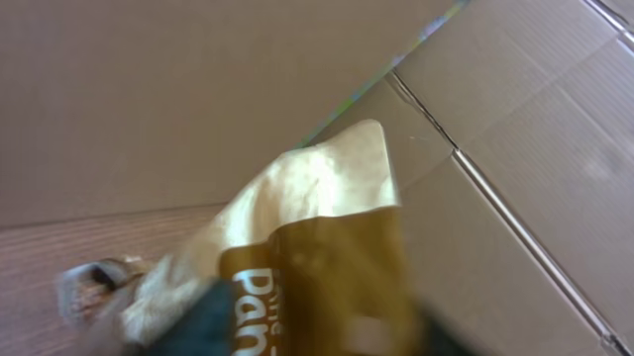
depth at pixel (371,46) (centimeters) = 47.7
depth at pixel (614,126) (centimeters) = 44.0
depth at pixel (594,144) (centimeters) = 45.0
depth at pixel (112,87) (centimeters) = 31.4
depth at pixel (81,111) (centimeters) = 31.8
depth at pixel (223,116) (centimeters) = 43.8
